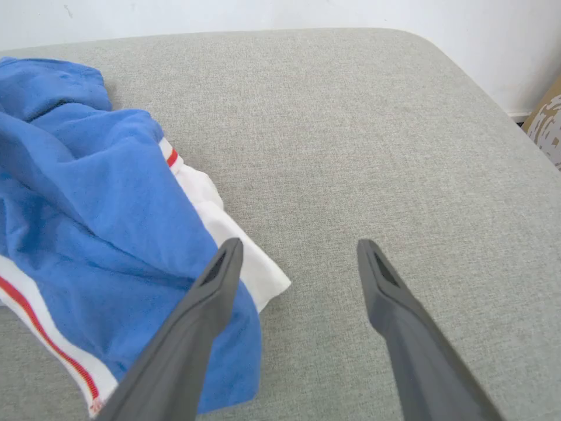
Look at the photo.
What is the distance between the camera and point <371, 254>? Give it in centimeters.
Roughly 9.6 cm.
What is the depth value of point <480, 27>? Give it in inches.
Roughly 21.9 in.
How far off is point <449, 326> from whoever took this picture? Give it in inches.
Roughly 6.6 in.
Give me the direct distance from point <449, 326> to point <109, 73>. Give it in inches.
Roughly 14.9 in.
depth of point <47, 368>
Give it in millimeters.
Roughly 158 mm.
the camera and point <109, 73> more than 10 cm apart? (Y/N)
Y.
